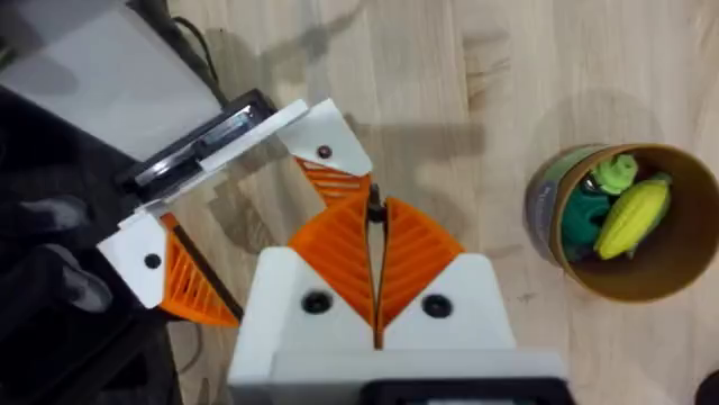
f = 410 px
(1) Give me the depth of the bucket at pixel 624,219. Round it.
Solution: 15 in
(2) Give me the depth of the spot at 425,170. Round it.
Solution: 17 in
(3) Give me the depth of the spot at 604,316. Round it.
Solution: 18 in
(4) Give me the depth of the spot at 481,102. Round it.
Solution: 17 in
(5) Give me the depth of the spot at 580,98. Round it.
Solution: 17 in
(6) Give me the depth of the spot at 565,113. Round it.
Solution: 17 in
